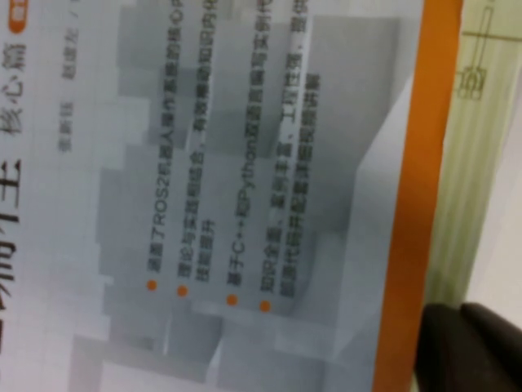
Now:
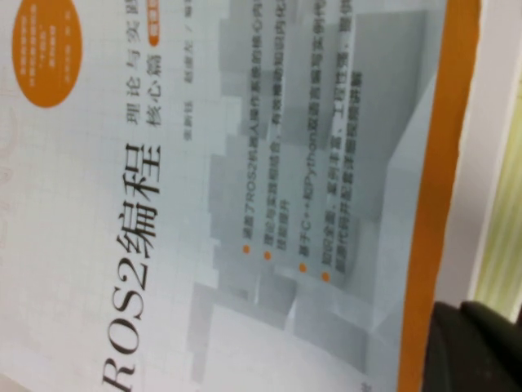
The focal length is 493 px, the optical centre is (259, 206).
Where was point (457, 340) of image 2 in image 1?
on the gripper
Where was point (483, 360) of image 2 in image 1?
on the gripper
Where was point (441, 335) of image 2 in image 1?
on the gripper
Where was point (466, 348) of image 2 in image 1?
on the gripper
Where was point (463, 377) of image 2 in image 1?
on the gripper
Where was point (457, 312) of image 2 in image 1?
on the gripper
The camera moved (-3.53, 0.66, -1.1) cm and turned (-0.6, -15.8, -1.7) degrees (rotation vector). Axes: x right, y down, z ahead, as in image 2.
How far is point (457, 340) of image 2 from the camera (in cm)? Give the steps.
Same point in image 1: it moves with the camera, so can't triangulate
Estimated depth ≈ 9.6 cm
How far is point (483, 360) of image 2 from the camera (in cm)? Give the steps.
Same point in image 1: it moves with the camera, so can't triangulate
Estimated depth ≈ 8.8 cm
